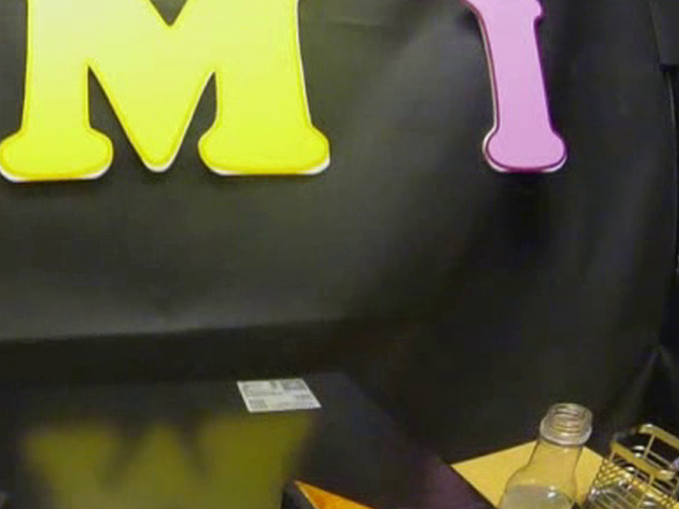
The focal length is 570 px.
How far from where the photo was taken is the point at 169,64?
0.509m

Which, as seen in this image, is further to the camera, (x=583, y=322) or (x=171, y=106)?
(x=583, y=322)

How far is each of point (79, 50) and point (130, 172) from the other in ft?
0.497

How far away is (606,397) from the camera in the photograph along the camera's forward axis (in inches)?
33.63

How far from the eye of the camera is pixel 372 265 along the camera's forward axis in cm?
60.6

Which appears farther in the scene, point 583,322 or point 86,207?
point 583,322

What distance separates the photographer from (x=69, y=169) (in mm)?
460

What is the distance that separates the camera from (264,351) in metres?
0.551

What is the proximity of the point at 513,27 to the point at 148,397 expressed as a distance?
2.225 feet

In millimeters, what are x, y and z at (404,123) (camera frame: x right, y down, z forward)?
(81, -165, 623)

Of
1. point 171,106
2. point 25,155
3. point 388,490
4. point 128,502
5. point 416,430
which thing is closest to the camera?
point 128,502

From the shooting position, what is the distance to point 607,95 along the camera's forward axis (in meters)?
0.776

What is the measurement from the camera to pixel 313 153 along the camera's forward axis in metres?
0.576

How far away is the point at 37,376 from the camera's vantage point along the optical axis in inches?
17.40

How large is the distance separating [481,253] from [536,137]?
19.2cm

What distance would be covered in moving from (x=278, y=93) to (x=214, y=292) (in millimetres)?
241

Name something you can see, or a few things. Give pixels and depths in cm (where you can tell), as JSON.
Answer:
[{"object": "black electric oven", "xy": [158, 464], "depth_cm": 23.9}, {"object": "wire basket", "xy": [639, 483]}, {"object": "small glass bottle", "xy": [543, 483]}]

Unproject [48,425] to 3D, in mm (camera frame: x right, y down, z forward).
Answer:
(-152, 108, 260)
